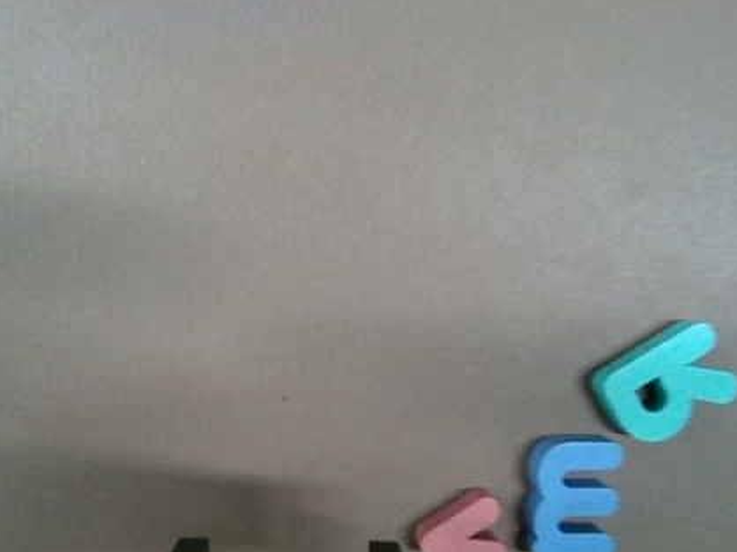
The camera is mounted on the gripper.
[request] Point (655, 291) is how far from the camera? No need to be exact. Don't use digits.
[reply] Twenty centimetres.
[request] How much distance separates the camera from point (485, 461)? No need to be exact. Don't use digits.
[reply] Twenty centimetres.
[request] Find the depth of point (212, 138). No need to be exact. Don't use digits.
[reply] Eighteen centimetres.
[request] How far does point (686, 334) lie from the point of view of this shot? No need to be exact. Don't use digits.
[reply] Nineteen centimetres.
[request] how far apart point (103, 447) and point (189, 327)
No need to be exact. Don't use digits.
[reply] Four centimetres.
